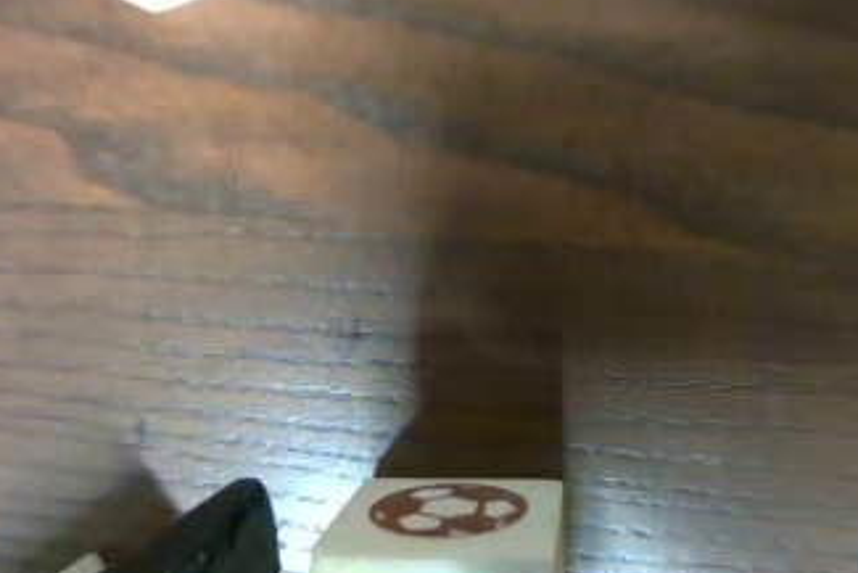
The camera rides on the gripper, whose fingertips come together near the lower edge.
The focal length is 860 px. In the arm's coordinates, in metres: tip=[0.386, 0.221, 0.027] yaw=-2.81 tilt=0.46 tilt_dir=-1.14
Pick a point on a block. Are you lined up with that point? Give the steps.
Block: at (436, 561)
Spot straight below the gripper: (559, 511)
Offset right in the picture ≈ -0.014 m
Offset up in the picture ≈ -0.004 m
Picture right, in the arm's axes = (cos(yaw), sin(yaw)) = (cos(-2.81), sin(-2.81)) = (-0.946, -0.326)
Picture up, in the arm's axes = (-sin(yaw), cos(yaw)) = (0.326, -0.946)
Move = offset right × picture right + offset up × picture up = -0.014 × (-0.946, -0.326) + (-0.004) × (0.326, -0.946) = (0.012, 0.008) m
Target = tip + move = (0.386, 0.221) + (0.012, 0.008) = (0.398, 0.229) m
Length of the move = √(0.012² + 0.008²) = 0.014 m
Lined up (within 0.02 m)? 0.014 < 0.02, so yes
